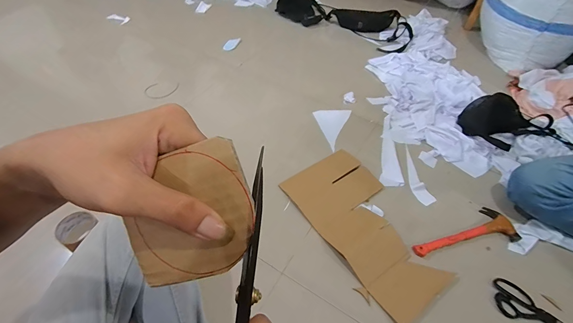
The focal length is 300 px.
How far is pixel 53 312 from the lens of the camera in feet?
1.530

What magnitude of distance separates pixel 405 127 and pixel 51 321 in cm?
101.2

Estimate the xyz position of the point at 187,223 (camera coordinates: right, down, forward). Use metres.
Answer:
(-0.059, 0.037, 0.175)

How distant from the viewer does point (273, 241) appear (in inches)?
28.47

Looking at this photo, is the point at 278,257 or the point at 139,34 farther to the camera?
the point at 139,34

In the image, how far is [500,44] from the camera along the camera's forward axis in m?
1.283

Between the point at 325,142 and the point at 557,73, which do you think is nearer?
the point at 325,142

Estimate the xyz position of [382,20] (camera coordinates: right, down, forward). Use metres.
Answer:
(0.458, -0.669, 1.403)

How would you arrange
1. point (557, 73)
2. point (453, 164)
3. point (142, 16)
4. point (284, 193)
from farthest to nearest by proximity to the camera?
point (142, 16) → point (557, 73) → point (453, 164) → point (284, 193)

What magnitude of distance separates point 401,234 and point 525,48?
1.049 metres

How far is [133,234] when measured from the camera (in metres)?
0.204

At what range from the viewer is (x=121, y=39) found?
5.533ft

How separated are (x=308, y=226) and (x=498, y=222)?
19.57 inches

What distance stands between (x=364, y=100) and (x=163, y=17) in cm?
116.1

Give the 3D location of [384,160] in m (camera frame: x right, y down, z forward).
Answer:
(0.301, -0.003, 0.905)

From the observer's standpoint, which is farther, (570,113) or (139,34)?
(139,34)

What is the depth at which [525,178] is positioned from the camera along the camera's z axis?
0.745m

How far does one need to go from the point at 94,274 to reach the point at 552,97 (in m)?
1.482

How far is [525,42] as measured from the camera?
1.206 m

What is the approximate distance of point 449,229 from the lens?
0.770m

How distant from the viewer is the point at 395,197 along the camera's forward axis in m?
0.825

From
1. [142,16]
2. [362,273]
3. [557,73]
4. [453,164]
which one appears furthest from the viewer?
[142,16]

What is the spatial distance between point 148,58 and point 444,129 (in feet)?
5.295
